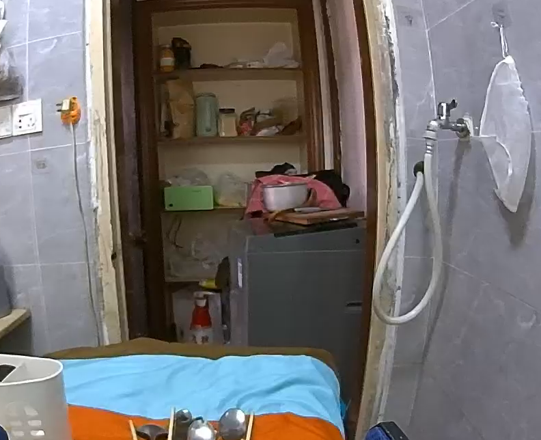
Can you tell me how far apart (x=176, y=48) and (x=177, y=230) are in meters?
1.035

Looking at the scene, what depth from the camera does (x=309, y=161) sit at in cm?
225.5

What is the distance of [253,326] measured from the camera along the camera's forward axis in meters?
1.393

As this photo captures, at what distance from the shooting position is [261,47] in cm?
229.1

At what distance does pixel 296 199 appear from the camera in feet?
5.519

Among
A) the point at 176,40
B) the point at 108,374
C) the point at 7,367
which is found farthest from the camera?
the point at 176,40

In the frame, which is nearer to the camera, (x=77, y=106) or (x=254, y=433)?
(x=254, y=433)

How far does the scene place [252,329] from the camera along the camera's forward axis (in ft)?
4.574

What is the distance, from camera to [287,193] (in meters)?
1.681

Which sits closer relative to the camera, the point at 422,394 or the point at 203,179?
the point at 422,394

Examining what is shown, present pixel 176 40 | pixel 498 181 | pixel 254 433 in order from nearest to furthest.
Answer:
pixel 254 433, pixel 498 181, pixel 176 40

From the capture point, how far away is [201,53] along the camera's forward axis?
2.253m

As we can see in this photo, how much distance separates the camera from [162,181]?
2.211 metres

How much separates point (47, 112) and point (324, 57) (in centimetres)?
160.1

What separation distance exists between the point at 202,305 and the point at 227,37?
1.508 m

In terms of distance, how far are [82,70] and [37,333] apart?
0.704 meters

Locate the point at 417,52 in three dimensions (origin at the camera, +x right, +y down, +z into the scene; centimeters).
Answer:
(39.5, -44.2, 99.1)

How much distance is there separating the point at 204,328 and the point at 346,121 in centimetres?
119.2

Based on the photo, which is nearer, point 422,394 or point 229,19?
point 422,394

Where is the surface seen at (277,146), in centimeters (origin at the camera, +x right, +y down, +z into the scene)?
(4.8, -40.5, 230.5)

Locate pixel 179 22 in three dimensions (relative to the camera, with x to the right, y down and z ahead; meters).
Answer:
(-0.461, -1.169, 2.218)

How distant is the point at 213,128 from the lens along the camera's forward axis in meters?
2.240

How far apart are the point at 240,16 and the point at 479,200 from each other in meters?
1.878
